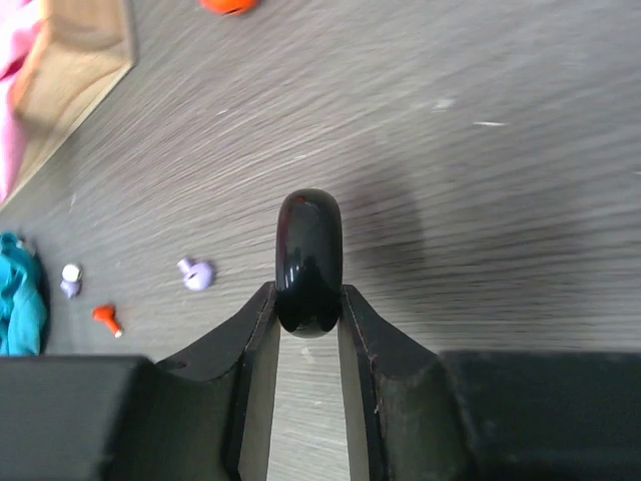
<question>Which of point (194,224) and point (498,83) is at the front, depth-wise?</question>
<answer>Point (498,83), by the look of it.</answer>
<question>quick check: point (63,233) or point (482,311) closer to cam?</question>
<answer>Point (482,311) is in front.</answer>
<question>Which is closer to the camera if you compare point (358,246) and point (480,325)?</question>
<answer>Point (480,325) is nearer.</answer>
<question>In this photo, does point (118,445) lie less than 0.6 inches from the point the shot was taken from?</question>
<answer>No</answer>
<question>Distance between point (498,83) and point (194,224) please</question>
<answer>roughly 7.1 inches</answer>
